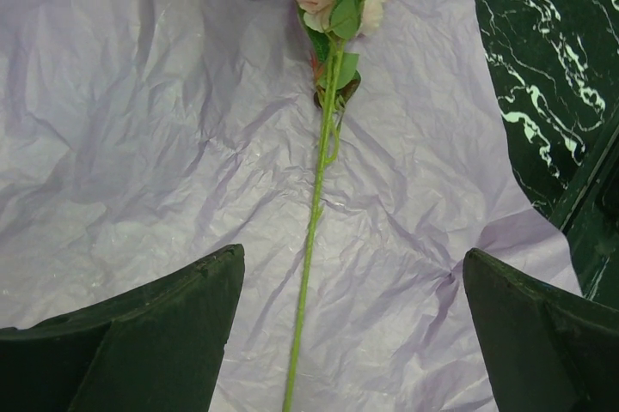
**Question:** Where is the lilac paper at pixel x=160, y=115 left-right relative to the gripper fingers, and how far?
**Answer:** Left by 144 mm

**Question:** Along the approach axis only, how far from the fingertips to the lilac paper at pixel x=160, y=115?
**Answer:** Approx. 147 mm

